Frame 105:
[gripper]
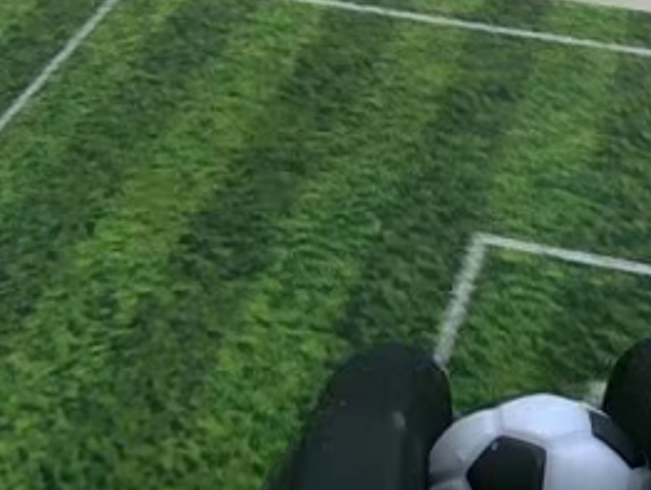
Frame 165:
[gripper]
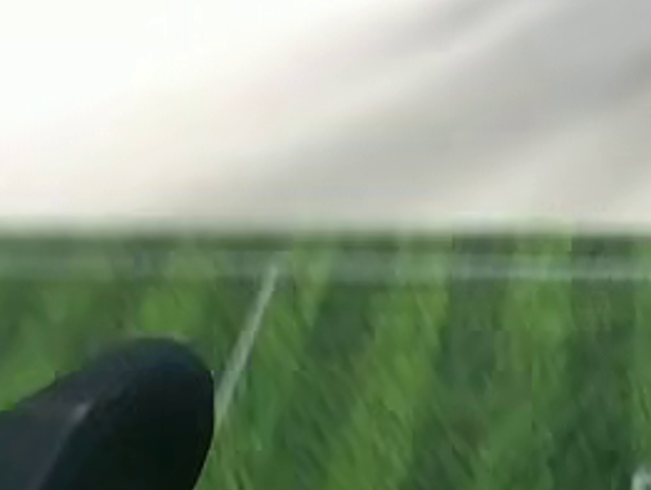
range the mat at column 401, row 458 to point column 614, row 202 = 78 millimeters
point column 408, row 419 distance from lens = 166 millimeters
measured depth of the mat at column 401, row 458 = 160 millimeters
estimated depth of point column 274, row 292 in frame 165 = 203 millimeters
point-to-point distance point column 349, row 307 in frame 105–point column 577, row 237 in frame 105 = 30 millimeters
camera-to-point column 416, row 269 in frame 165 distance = 199 millimeters
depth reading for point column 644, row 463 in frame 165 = 147 millimeters
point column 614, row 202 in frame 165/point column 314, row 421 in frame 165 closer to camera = point column 314, row 421 in frame 165
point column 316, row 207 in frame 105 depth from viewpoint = 132 millimeters
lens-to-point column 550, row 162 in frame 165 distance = 220 millimeters
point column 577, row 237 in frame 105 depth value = 122 millimeters
